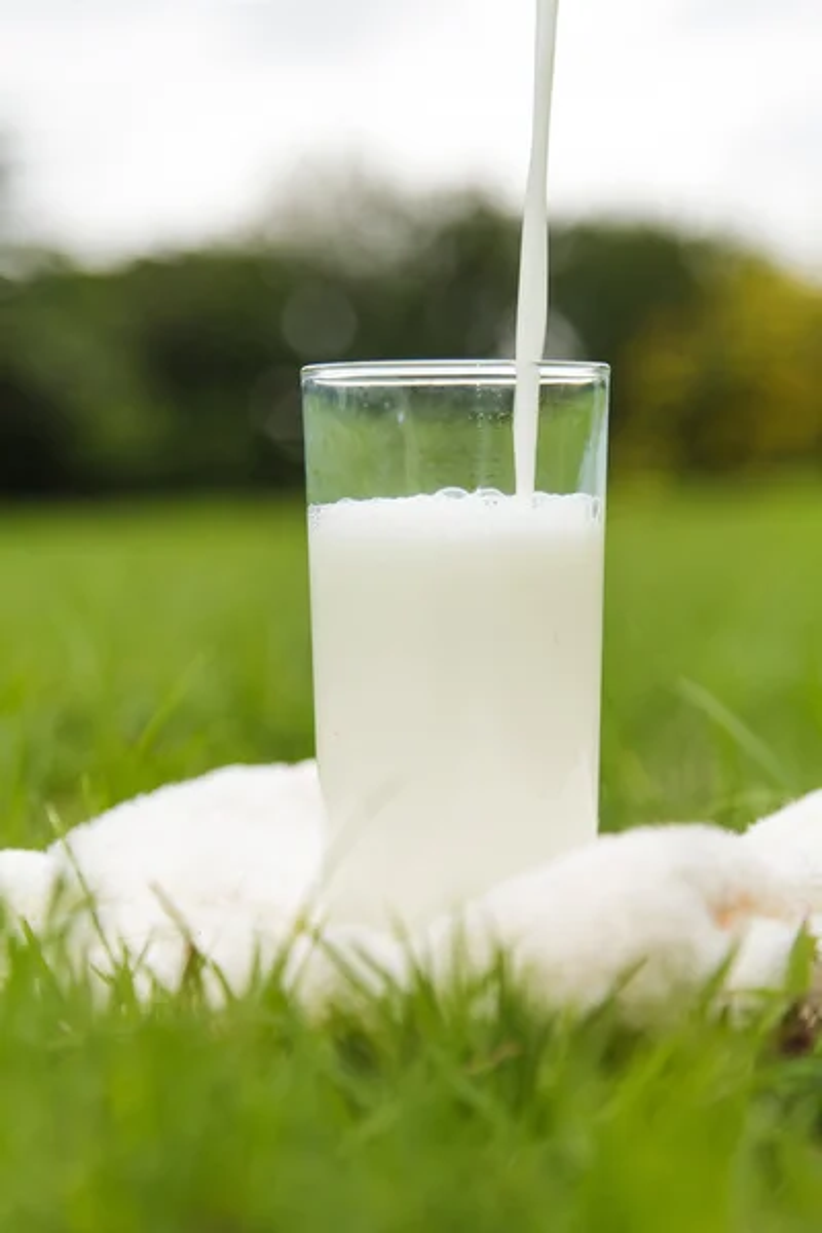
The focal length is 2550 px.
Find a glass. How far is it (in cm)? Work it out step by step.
Position in the image: (451, 625)
Opposite edges: (442, 909), (459, 362)
Span in pixels = sqrt((459 - 442)**2 + (909 - 362)**2) = 547 px
Physical span ~ 12.1 cm
Distance from the camera = focal length * physical span / span in pixels = 2550 * 12.1 / 547 = 56.4 cm
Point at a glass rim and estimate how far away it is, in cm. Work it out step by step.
Position in the image: (449, 372)
Opposite edges: (301, 372), (609, 368)
Span in pixels = sqrt((609 - 301)**2 + (372 - 368)**2) = 308 px
Physical span ~ 6.8 cm
Distance from the camera = focal length * physical span / span in pixels = 2550 * 6.8 / 308 = 56.3 cm
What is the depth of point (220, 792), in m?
0.63
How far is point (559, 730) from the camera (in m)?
0.57
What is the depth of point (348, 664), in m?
0.57
